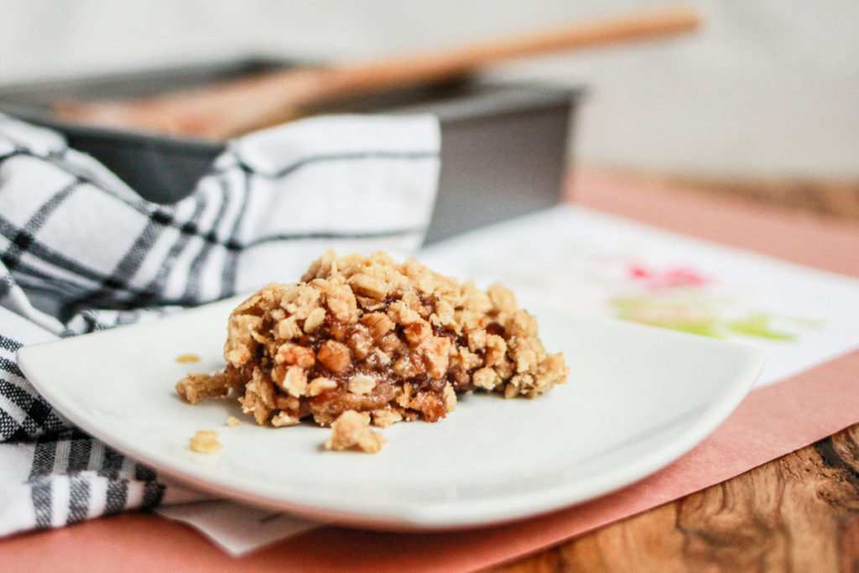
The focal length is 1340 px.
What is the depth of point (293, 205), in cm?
47.7
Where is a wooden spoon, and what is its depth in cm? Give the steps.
Position in the image: (354, 80)
Endpoints: (60, 116), (694, 18)
Size in the image = sqrt((694 - 60)**2 + (116 - 18)**2) = 642 px
Physical size ~ 30.3 cm
Distance = focal length * physical size / size in the image = 1340 * 30.3 / 642 = 63.2 cm
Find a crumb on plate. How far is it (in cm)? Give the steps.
Position in the image: (354, 433)
Endpoints: (330, 429), (387, 440)
Size in the image = sqrt((387 - 330)**2 + (440 - 429)**2) = 58 px
Physical size ~ 1.4 cm
Distance = focal length * physical size / size in the image = 1340 * 1.4 / 58 = 32.3 cm
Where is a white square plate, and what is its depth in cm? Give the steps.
Position in the image: (420, 458)
Endpoints: (39, 391), (719, 422)
Size in the image = sqrt((719 - 39)**2 + (422 - 391)**2) = 681 px
Physical size ~ 16.8 cm
Distance = focal length * physical size / size in the image = 1340 * 16.8 / 681 = 33.1 cm
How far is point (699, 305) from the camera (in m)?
0.490
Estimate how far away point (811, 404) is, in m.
0.388
